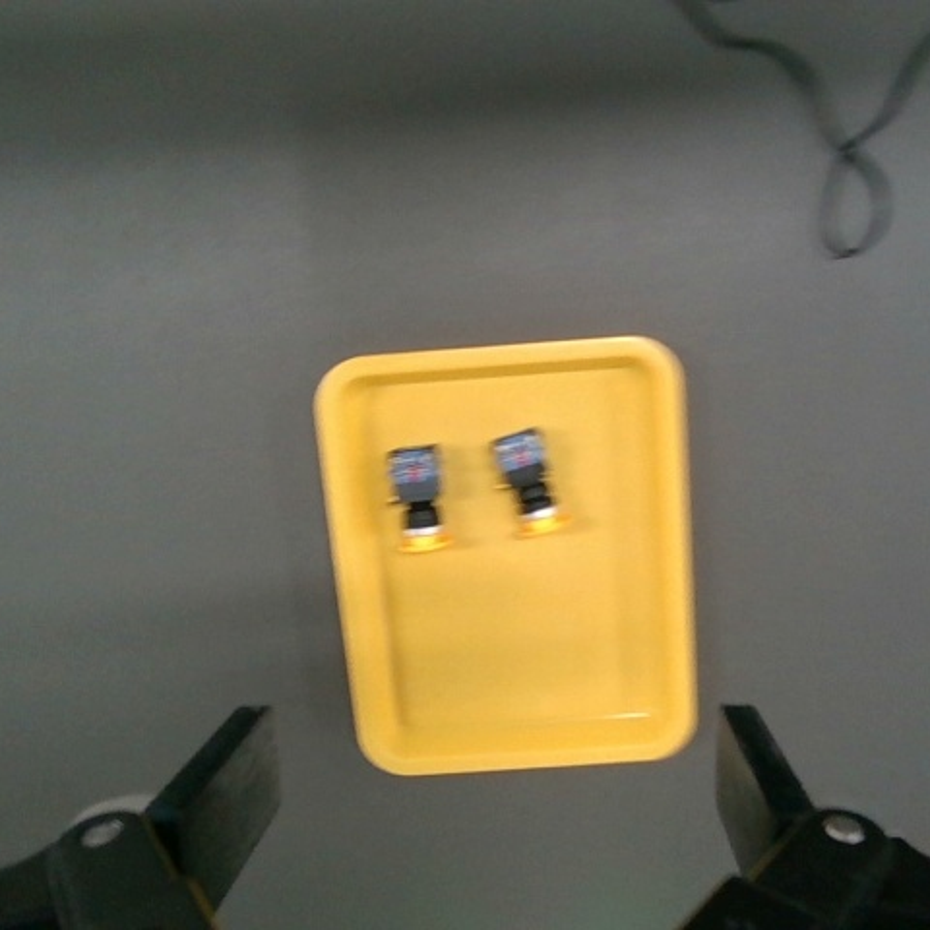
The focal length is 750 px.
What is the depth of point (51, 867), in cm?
10.0
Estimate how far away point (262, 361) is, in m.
0.578
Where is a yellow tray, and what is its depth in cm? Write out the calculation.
Position in the image: (502, 650)
Endpoints: (495, 348), (524, 765)
Apparent size = √((524 − 495)² + (765 − 348)²) = 418 px
True size ≈ 33.6 cm
Distance = focal length × true size / apparent size = 750 × 33.6 / 418 = 60.3 cm
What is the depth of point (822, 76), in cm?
53.5
